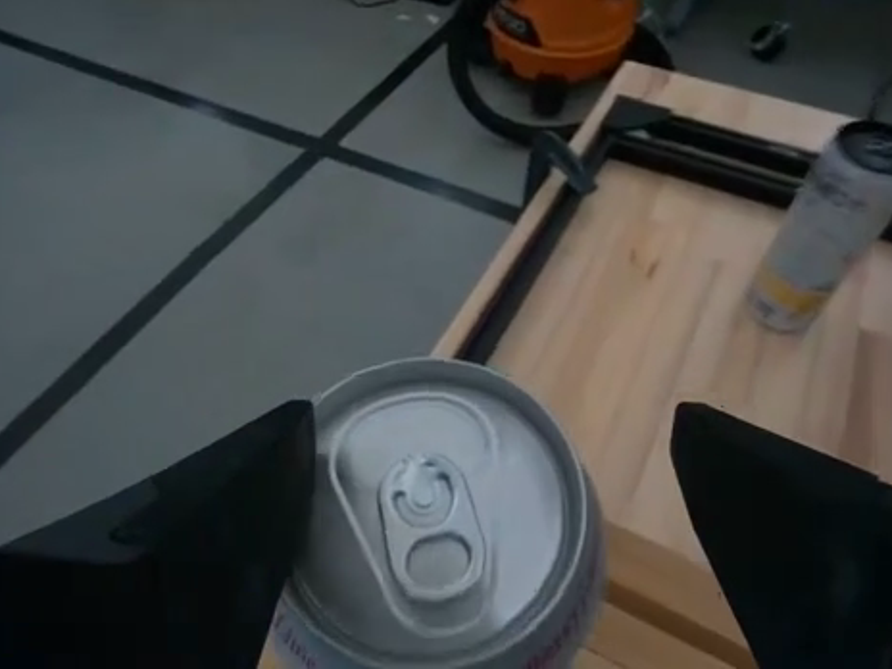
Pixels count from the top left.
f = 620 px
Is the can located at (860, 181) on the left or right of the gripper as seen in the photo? right
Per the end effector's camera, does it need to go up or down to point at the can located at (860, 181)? up
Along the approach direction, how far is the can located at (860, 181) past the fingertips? 29.2 centimeters
